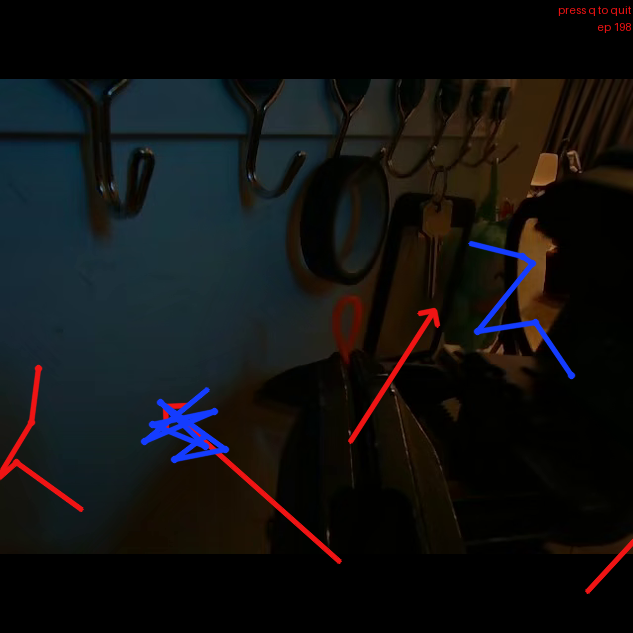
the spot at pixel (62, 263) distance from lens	8.9 cm
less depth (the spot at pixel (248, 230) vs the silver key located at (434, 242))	the spot at pixel (248, 230)
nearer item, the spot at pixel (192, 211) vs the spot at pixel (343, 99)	the spot at pixel (192, 211)
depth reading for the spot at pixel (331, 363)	10.0 cm
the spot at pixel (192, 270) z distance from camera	11.7 cm
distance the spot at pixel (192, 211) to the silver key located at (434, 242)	14.9 cm
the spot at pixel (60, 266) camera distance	8.9 cm
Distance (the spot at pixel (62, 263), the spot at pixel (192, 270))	3.5 cm
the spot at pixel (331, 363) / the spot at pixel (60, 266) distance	6.7 cm
